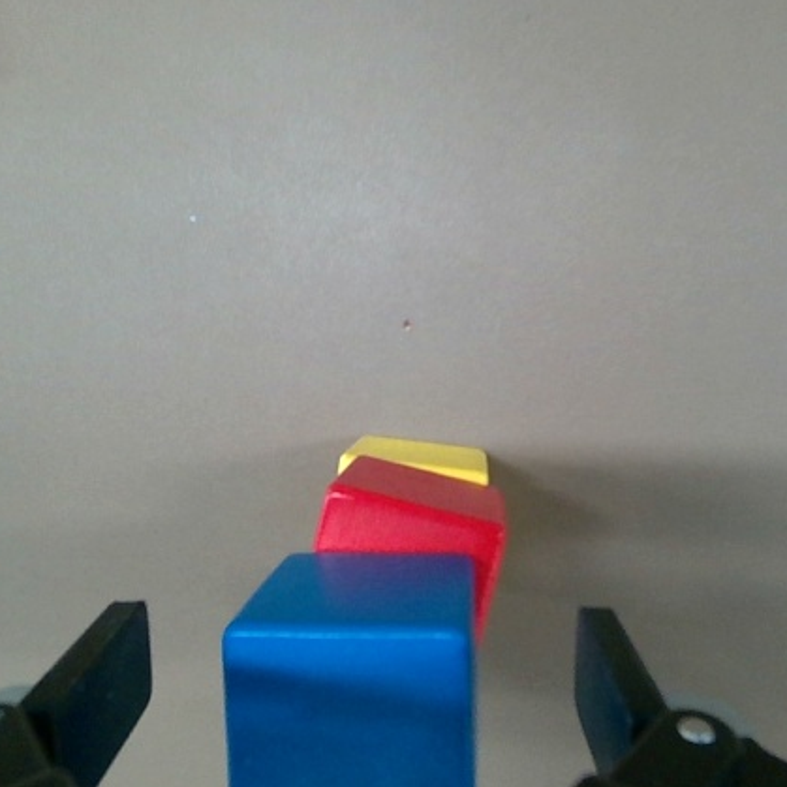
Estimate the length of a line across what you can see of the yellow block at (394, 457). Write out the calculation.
Actual span: about 5.2 cm
Endpoints: (341, 453), (487, 465)
Span in the image = sqrt((487 - 341)^2 + (465 - 453)^2) = 146 px
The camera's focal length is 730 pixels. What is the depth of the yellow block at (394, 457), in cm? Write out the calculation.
Depth = focal length * actual span / span in the image = 730 * 5.2 / 146 = 26.0 cm
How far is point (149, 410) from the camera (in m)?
0.296
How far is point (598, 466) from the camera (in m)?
0.283
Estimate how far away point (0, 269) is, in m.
0.299
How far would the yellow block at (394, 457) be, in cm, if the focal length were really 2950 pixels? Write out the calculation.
Depth = focal length * actual span / span in the image = 2950 * 5.2 / 146 = 105.1 cm
